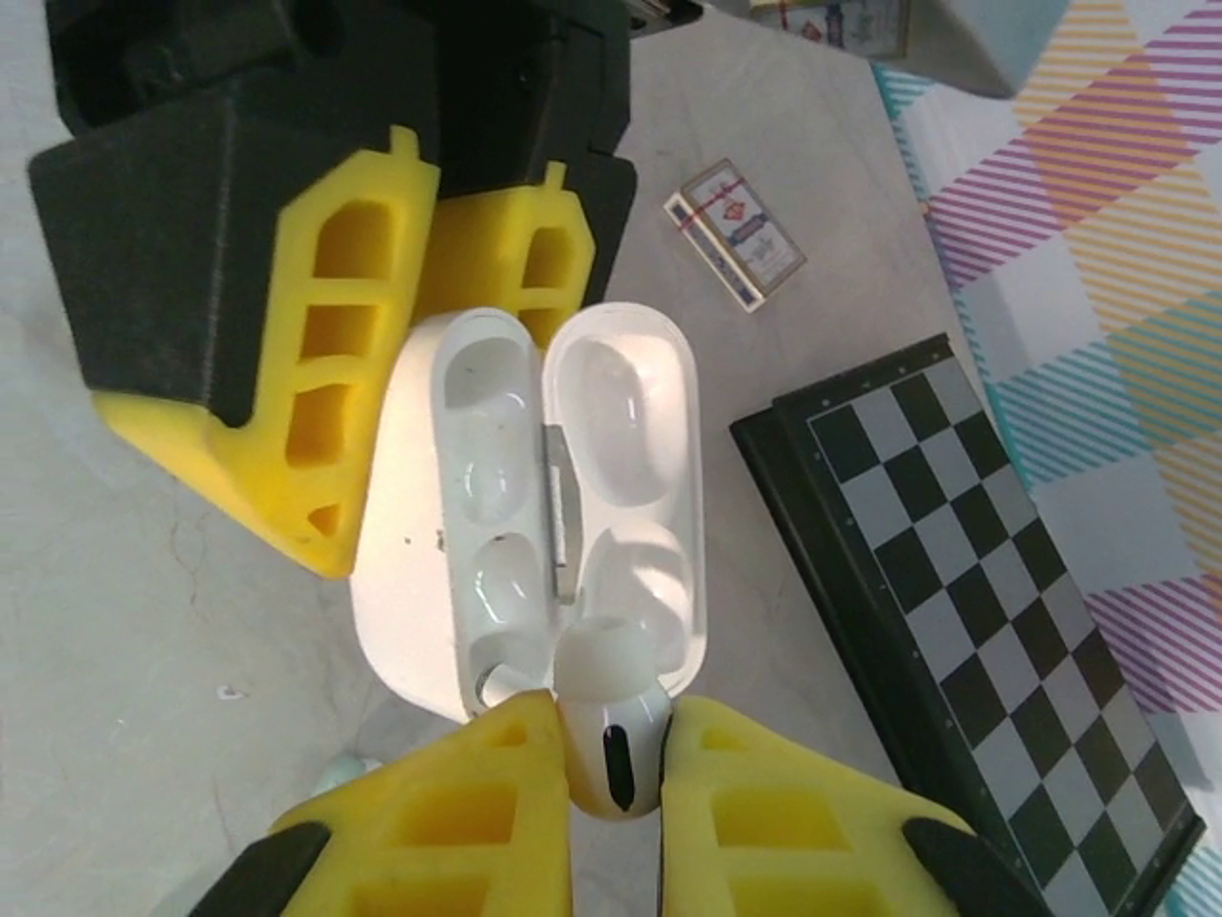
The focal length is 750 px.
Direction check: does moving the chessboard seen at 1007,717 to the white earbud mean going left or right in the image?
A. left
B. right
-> A. left
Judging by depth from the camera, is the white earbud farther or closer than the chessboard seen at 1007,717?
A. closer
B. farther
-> A. closer
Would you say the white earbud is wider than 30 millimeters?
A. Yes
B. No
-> B. No
